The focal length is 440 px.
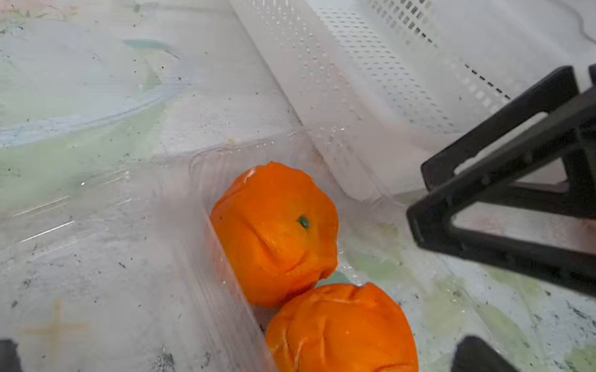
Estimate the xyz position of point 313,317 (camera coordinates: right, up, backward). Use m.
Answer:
(0.005, -0.056, -0.220)

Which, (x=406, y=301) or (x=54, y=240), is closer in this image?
(x=54, y=240)

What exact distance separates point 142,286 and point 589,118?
0.704ft

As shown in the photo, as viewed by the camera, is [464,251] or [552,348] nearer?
[464,251]

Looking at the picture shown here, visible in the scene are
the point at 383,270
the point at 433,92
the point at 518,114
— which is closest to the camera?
the point at 518,114

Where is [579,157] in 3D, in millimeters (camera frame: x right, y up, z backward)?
(96, 11, -166)

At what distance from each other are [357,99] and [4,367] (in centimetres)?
24.8

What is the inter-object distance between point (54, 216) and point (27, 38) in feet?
0.544

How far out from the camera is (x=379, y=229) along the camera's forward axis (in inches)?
13.29

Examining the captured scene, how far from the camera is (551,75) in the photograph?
7.94 inches

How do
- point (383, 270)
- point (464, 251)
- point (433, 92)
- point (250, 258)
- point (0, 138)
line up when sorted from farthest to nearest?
point (433, 92) → point (383, 270) → point (0, 138) → point (250, 258) → point (464, 251)

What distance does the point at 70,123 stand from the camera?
287mm

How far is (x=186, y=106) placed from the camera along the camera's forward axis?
1.111 ft

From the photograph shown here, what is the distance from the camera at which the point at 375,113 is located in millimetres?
284

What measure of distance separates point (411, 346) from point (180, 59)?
27.8 centimetres

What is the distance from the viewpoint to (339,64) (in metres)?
0.302

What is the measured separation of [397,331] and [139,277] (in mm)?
138

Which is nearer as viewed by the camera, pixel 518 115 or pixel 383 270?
pixel 518 115

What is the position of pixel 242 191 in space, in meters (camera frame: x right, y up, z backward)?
(-0.033, -0.002, -0.253)

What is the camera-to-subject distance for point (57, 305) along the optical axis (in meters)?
0.222

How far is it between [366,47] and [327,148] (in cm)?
19.9

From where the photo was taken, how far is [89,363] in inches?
8.48

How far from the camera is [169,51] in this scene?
0.372 metres
